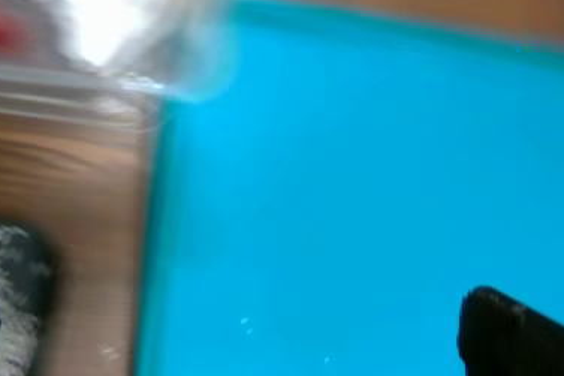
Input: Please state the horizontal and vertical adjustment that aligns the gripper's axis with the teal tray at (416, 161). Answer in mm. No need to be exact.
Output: 129 mm to the right, 93 mm down
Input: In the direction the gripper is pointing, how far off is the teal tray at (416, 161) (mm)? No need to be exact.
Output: approximately 221 mm
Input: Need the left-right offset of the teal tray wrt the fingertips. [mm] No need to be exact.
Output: 129 mm to the right
